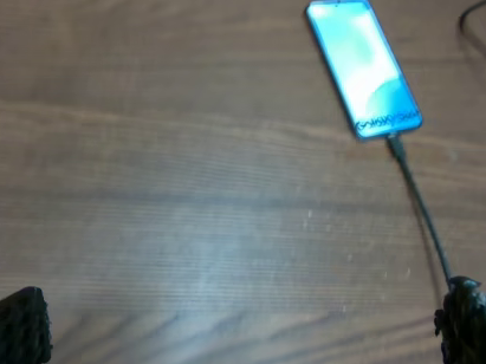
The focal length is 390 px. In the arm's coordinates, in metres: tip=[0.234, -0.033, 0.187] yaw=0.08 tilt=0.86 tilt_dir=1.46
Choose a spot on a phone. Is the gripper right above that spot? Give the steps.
Phone: at (365, 69)
Spot straight below the gripper: (171, 319)
Error right in the image ≈ 0.174 m
Error up in the image ≈ 0.237 m
Image right, in the arm's axes = (cos(yaw), sin(yaw)) = (cos(0.08), sin(0.08)) = (0.997, 0.080)
Image up, in the arm's axes = (-sin(yaw), cos(yaw)) = (-0.080, 0.997)
Move = error right × image right + error up × image up = 0.174 × (0.997, 0.080) + 0.237 × (-0.080, 0.997) = (0.155, 0.250) m
Target = tip + move = (0.234, -0.033) + (0.155, 0.250) = (0.389, 0.217) m
Distance to move = √(0.155² + 0.250²) = 0.294 m
Lined up (within 0.02 m)? 0.294 ≥ 0.02, so no
